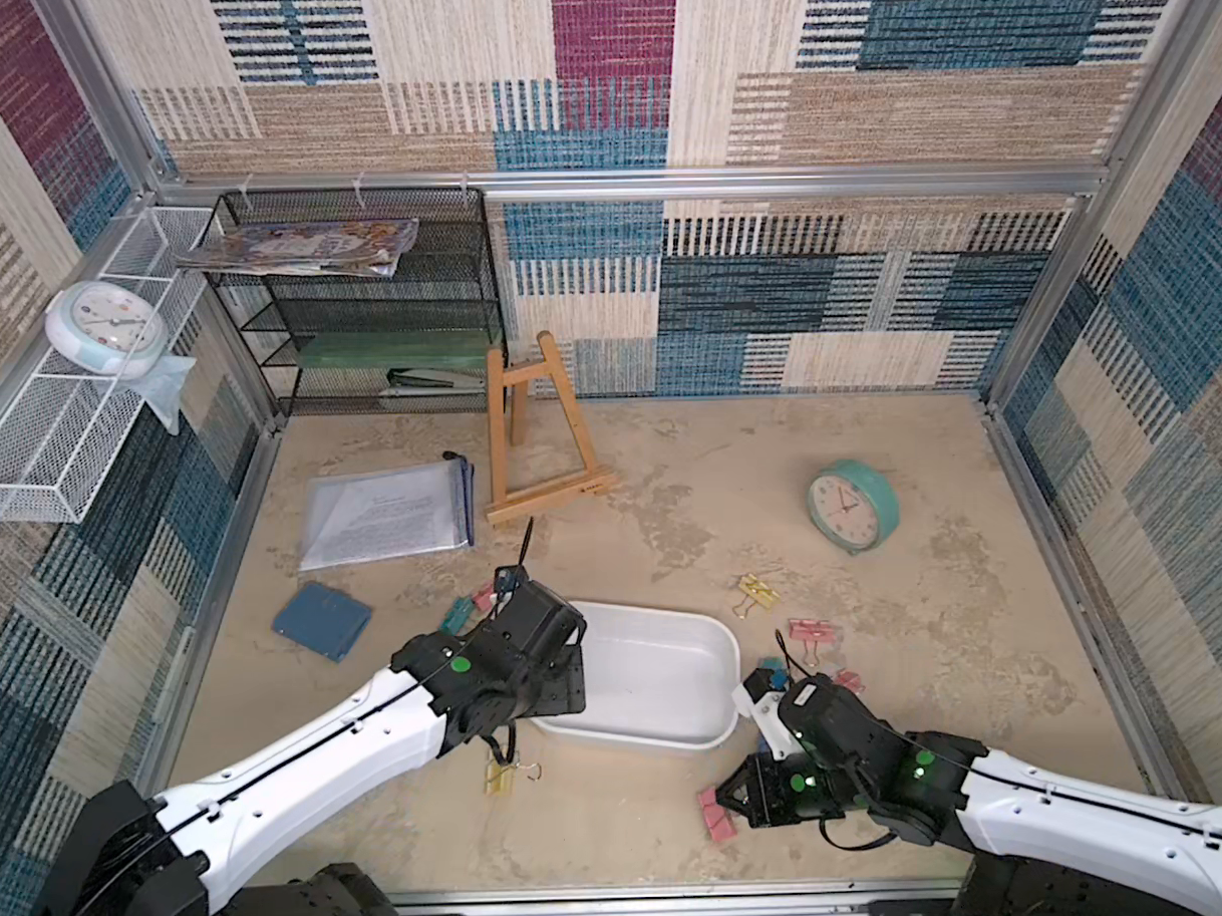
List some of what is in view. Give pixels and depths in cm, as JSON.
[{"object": "yellow binder clip by fingers", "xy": [764, 596], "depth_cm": 98.3}, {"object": "blue folded cloth", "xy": [323, 621], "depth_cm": 97.2}, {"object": "green round alarm clock", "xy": [853, 507], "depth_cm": 99.2}, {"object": "magazine on shelf top", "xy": [308, 248], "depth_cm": 87.9}, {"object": "white round clock", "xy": [109, 328], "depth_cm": 76.4}, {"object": "black wire mesh shelf", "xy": [346, 301], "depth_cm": 109.1}]
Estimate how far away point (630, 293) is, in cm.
111.8
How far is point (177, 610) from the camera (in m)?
1.01
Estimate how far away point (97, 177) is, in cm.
86.5
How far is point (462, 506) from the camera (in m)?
1.08
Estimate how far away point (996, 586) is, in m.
1.00
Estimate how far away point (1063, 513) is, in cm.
110.6
